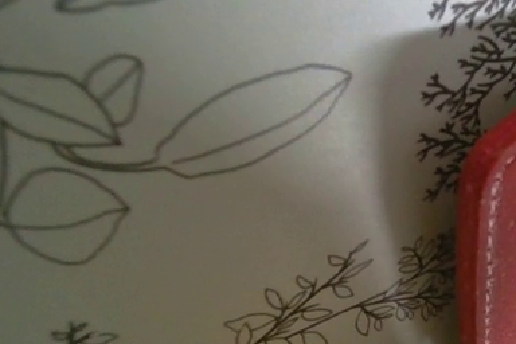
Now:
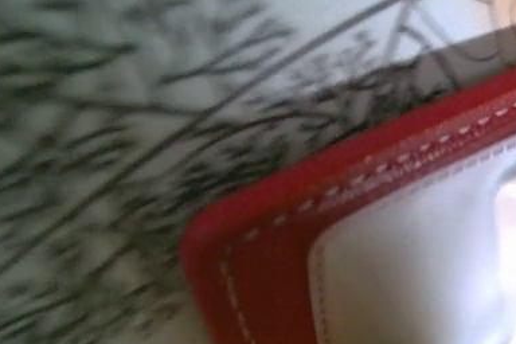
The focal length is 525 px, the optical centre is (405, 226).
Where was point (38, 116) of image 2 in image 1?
out of view
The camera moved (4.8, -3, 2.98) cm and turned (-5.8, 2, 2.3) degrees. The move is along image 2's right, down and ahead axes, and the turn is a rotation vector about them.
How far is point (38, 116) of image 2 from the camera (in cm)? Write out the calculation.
In image 1: out of view, so can't triangulate
Depth ≈ 3.8 cm
